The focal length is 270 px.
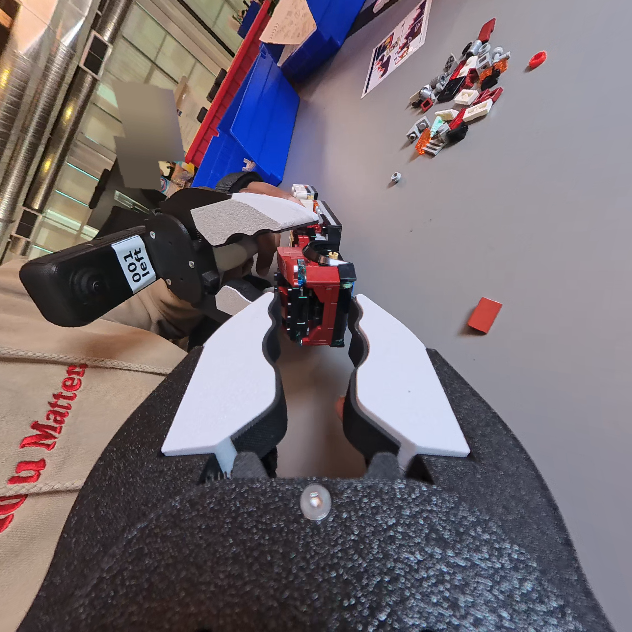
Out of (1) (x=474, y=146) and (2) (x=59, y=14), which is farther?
(2) (x=59, y=14)

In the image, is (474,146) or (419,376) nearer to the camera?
(419,376)

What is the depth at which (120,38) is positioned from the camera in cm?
468.4

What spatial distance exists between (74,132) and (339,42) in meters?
6.96

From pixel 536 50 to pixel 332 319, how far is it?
0.22m

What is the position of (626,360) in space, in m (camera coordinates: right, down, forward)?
(0.109, 0.016, 0.093)

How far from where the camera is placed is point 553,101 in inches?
5.81

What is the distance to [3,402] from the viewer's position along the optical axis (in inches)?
8.02

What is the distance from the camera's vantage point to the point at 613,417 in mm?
90

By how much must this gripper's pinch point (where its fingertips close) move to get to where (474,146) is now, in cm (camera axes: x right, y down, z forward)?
(10.6, -10.5, 3.3)

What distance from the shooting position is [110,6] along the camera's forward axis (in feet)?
14.22

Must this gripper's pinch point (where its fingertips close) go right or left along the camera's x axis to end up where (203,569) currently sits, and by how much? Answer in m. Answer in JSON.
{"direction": "left", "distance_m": 0.017}

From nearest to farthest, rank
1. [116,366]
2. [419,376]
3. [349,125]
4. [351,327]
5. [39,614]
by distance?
1. [39,614]
2. [419,376]
3. [351,327]
4. [116,366]
5. [349,125]

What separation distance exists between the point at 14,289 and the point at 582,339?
449 mm

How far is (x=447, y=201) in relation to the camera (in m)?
0.18

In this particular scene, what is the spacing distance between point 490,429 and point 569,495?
0.197 ft

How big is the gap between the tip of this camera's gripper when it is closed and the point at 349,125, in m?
0.30

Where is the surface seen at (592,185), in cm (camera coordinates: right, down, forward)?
(12.5, -5.9, 12.0)

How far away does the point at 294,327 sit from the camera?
139 millimetres

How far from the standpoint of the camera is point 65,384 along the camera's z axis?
0.23 meters

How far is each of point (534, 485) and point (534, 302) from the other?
0.09 metres

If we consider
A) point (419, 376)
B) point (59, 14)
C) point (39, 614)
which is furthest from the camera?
point (59, 14)

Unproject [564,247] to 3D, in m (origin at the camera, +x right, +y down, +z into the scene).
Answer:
(0.111, -0.031, 0.119)

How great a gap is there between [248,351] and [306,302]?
5.0 centimetres

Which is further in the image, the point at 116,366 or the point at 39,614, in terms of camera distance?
the point at 116,366

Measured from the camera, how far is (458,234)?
16.1 centimetres

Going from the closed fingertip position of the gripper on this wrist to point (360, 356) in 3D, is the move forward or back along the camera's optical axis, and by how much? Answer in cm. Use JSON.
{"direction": "back", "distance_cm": 4.8}
